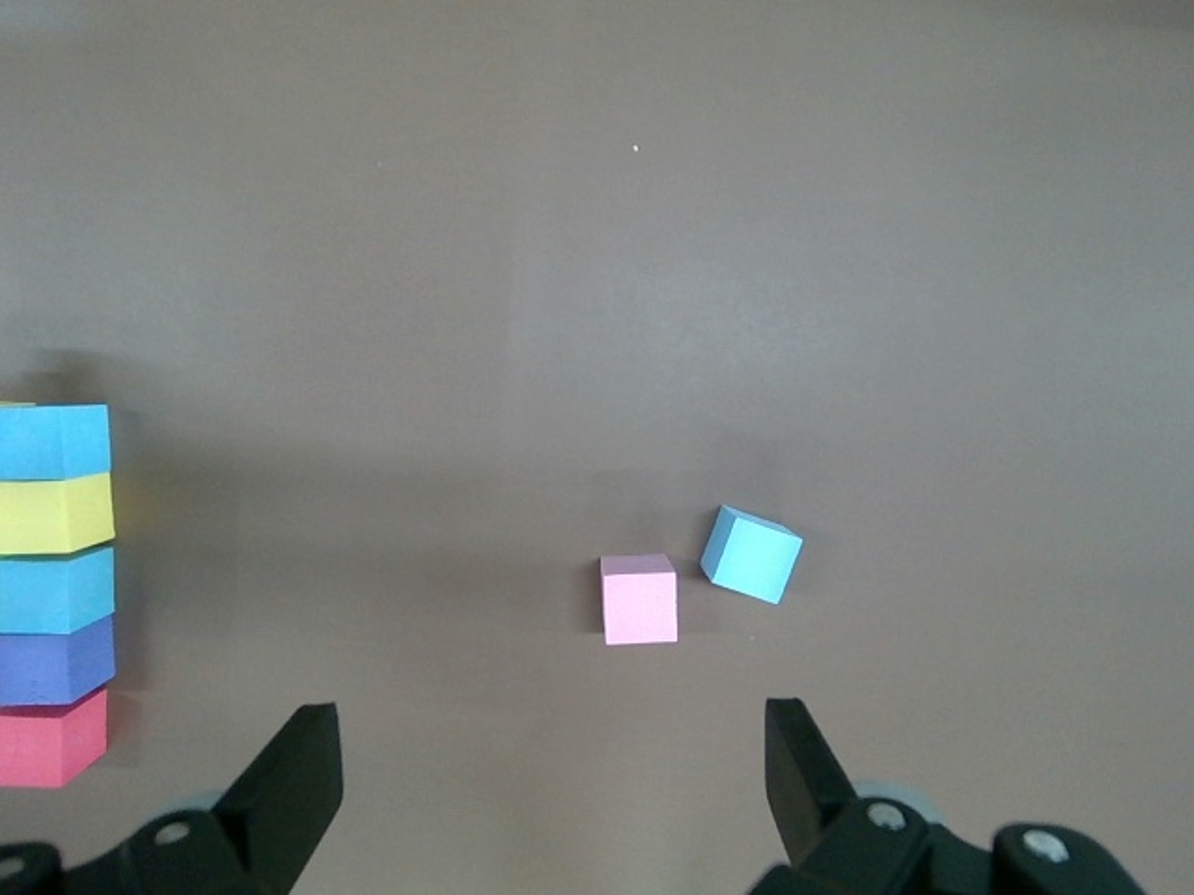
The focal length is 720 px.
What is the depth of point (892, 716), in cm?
68.0
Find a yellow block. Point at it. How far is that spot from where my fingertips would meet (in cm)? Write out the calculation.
Where the fingertips would meet: at (553, 713), depth ≈ 16.4 cm
Yellow block: at (47, 517), depth ≈ 57.7 cm
Ahead = object depth - fingertip depth = 57.7 - 16.4 = 41.3 cm
Right of the fingertips ≈ -43.6 cm
Down from the fingertips ≈ -0.6 cm
Straight-line distance = sqrt(ahead^2 + right^2 + down^2) = sqrt(41.3^2 + (-43.6)^2 + (-0.6)^2) = 60.1 cm
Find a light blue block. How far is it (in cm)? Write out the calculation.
Location: (752, 550)
Opposite edges: (710, 541), (791, 570)
Span in the image = sqrt((791 - 710)^2 + (570 - 541)^2) = 86 px
Actual span ≈ 7.2 cm
Distance from the camera = focal length * actual span / span in the image = 720 * 7.2 / 86 = 60.3 cm
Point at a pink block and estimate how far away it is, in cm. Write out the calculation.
Location: (637, 582)
Opposite edges: (638, 557), (641, 642)
Span in the image = sqrt((641 - 638)^2 + (642 - 557)^2) = 85 px
Actual span ≈ 7.2 cm
Distance from the camera = focal length * actual span / span in the image = 720 * 7.2 / 85 = 61.0 cm
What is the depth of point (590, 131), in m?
0.62
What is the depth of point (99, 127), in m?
0.60
